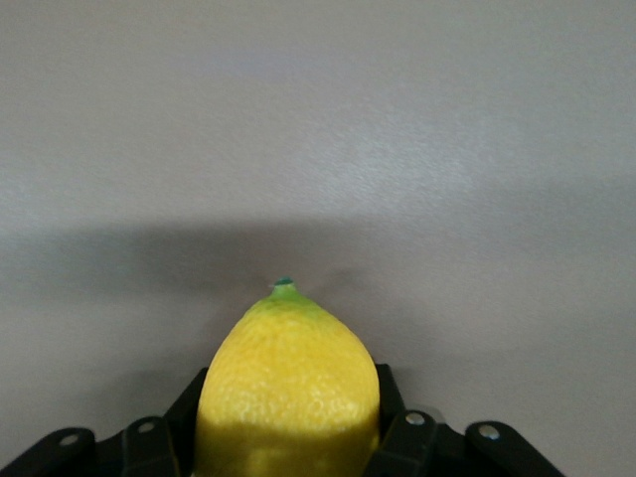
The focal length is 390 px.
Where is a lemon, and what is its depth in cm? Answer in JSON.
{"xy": [290, 397], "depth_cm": 10.7}
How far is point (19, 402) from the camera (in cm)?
15.8
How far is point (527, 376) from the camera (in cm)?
16.2
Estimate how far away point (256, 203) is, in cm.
15.3
